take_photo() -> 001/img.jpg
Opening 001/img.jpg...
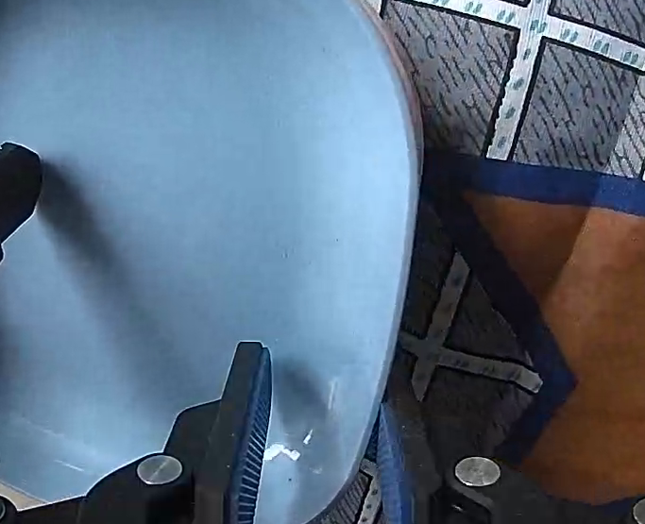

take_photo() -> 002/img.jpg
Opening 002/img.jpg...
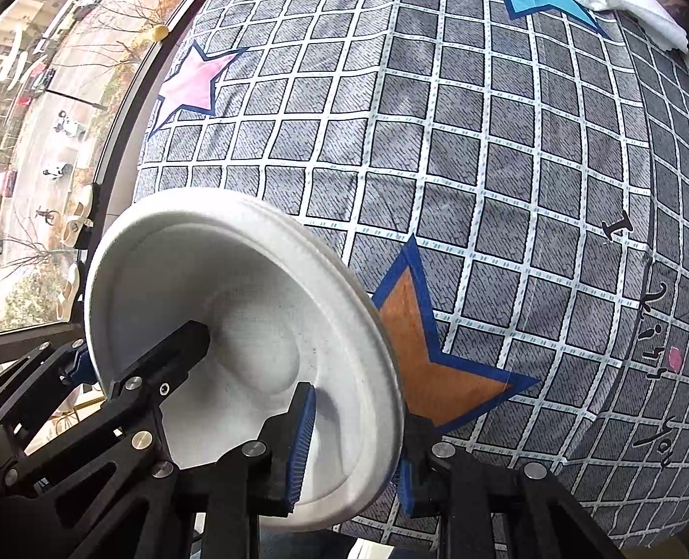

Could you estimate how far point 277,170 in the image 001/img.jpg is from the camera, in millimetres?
The depth is 127 millimeters.
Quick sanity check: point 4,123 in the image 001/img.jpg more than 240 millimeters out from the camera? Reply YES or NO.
NO
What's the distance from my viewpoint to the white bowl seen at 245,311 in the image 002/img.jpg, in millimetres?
Looks like 141 millimeters.
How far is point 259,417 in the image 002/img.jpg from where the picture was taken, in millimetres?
141 millimeters.
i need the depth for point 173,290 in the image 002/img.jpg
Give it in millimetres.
Around 134 millimeters.
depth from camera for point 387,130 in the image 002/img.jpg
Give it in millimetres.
189 millimeters from the camera.
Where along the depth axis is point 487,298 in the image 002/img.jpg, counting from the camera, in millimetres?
Roughly 175 millimeters.
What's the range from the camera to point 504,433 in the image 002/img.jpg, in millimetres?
The camera is 171 millimeters from point 504,433 in the image 002/img.jpg.
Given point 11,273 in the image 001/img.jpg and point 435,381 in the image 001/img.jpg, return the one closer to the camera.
It's point 11,273 in the image 001/img.jpg.
